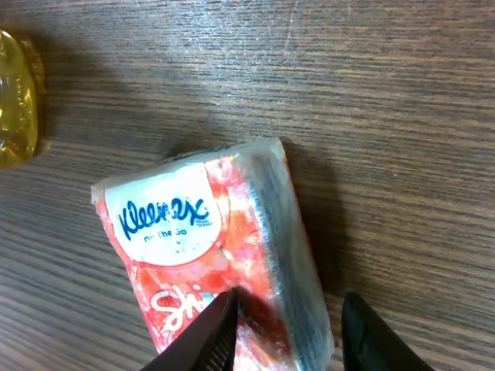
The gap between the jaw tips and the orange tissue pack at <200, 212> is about 37 mm.
